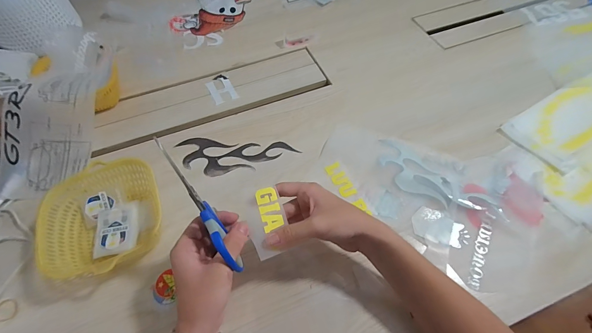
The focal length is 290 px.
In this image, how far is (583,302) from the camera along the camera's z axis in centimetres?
113.1

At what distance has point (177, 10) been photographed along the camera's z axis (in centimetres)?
86.7

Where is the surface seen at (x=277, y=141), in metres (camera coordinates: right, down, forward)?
(-0.037, -0.049, 0.578)

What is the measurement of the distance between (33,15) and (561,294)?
1.219 meters

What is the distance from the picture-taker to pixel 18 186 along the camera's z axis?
52.4 cm

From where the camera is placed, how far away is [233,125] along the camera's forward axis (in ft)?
1.997

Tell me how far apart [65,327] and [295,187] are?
385mm

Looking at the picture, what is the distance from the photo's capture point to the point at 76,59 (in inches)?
25.38

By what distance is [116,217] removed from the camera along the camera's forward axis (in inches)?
18.67

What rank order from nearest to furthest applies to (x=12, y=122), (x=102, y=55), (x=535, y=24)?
(x=12, y=122), (x=102, y=55), (x=535, y=24)

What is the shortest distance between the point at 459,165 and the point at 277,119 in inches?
14.14

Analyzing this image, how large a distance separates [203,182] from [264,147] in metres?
0.132

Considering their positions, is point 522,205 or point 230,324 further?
point 522,205

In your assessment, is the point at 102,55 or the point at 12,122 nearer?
the point at 12,122

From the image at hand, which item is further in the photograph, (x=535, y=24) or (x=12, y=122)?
(x=535, y=24)

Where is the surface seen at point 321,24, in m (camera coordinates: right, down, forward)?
(0.069, -0.381, 0.783)

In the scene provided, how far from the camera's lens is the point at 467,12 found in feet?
2.679

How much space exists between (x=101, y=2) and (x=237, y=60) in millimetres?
569

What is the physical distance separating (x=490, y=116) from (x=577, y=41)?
0.388 metres

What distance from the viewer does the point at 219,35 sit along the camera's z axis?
785mm

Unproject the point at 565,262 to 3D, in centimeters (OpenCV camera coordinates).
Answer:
(41.8, 15.0, 45.3)

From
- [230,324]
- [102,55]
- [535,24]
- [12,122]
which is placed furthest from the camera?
[535,24]

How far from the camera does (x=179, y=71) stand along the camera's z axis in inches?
28.14
